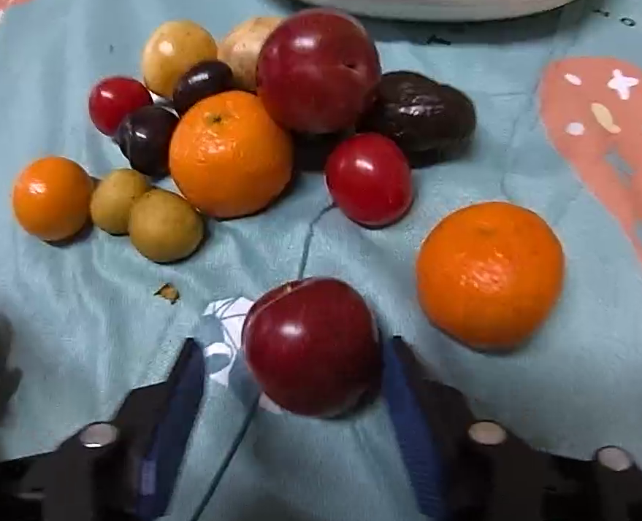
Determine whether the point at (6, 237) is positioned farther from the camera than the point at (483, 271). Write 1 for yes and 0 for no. 1
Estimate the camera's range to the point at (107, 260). That's 17.0 centimetres.
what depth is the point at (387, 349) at It's roughly 11.7 centimetres from the lens.
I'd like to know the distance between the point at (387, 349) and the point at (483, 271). About 3.3 centimetres apart.
